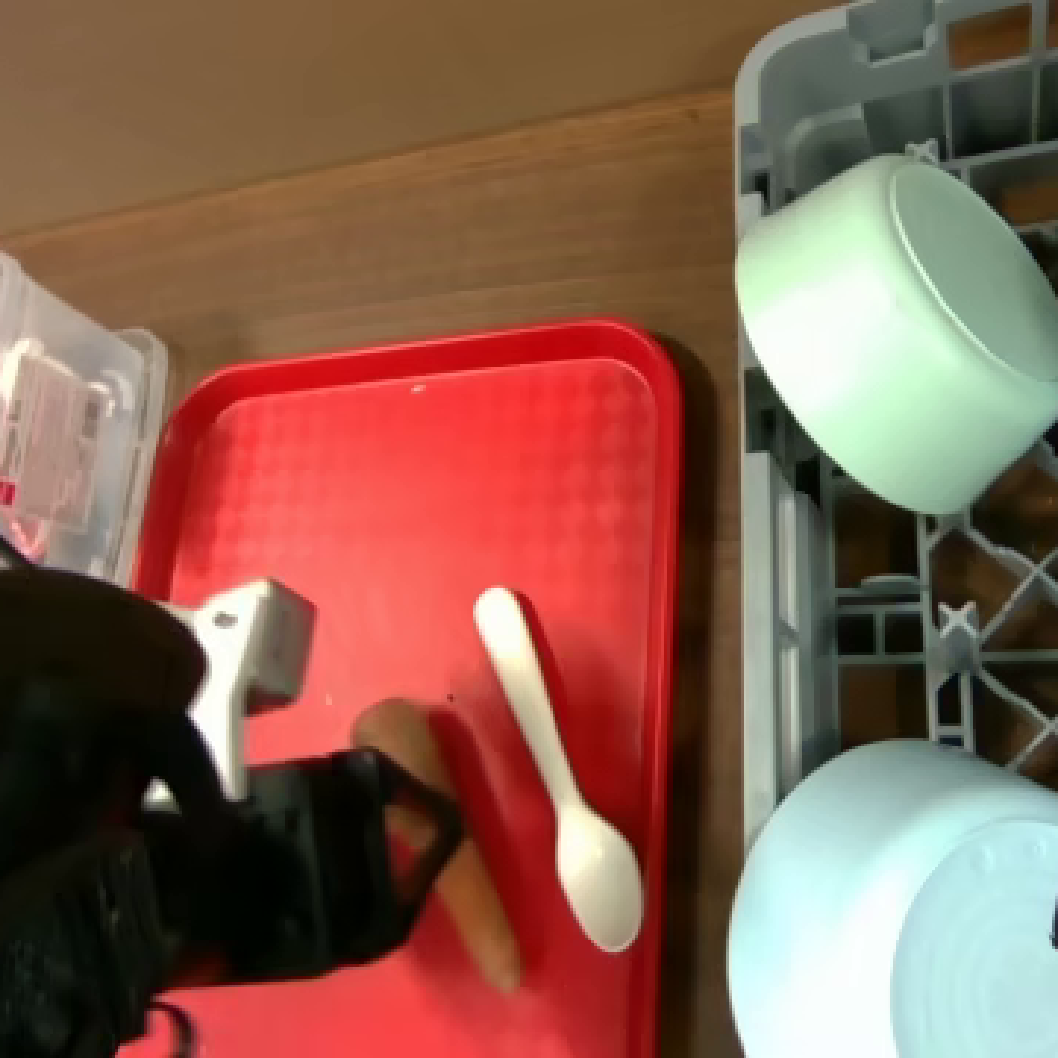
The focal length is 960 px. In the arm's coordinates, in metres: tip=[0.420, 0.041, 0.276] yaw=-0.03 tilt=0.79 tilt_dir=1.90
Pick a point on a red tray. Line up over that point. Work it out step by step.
Red tray: at (401, 474)
Spot straight below the gripper: (820, 847)
Error right in the image ≈ -0.211 m
Error up in the image ≈ 0.169 m
Image right, in the arm's axes = (cos(yaw), sin(yaw)) = (cos(-0.03), sin(-0.03)) = (1.000, -0.030)
Image up, in the arm's axes = (-sin(yaw), cos(yaw)) = (0.030, 1.000)
Move = error right * image right + error up * image up = -0.211 * (1.000, -0.030) + 0.169 * (0.030, 1.000) = (-0.206, 0.175) m
Goal = tip + move = (0.420, 0.041) + (-0.206, 0.175) = (0.214, 0.216) m
Distance to move = sqrt((-0.206)^2 + 0.175^2) = 0.270 m
Lined up already (within 0.02 m)? 0.270 >= 0.02, so no
